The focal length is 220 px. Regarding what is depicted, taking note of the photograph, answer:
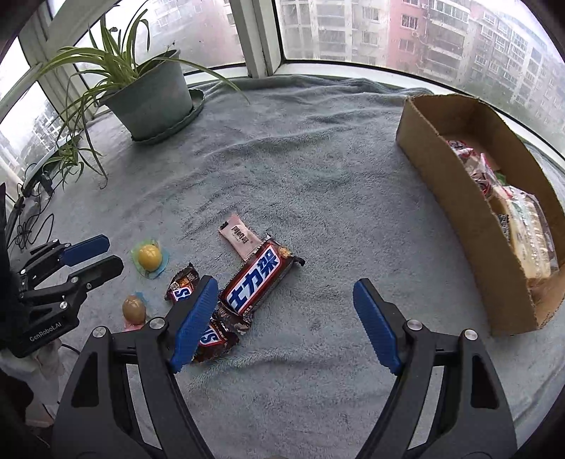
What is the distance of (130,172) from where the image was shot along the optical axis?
0.868 feet

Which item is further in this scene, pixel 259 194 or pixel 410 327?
pixel 259 194

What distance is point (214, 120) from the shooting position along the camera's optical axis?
284 mm

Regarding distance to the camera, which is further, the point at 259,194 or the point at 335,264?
the point at 259,194

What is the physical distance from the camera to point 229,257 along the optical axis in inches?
7.13

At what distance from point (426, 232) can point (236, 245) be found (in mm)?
170

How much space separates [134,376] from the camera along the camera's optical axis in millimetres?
132

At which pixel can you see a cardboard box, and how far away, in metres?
(456, 212), 0.150 metres

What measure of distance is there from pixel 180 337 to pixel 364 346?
5.02 inches

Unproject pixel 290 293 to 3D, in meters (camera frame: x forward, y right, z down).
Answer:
(0.160, 0.005, 0.054)

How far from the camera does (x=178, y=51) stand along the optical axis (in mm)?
218

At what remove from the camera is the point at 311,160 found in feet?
0.72

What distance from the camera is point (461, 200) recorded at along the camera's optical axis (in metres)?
0.14

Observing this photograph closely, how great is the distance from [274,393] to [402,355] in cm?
11.4

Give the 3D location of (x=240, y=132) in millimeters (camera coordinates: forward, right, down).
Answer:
(259, -55, -116)

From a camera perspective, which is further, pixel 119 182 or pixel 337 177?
pixel 119 182

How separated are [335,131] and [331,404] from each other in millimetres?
273

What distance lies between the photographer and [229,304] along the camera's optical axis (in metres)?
0.15
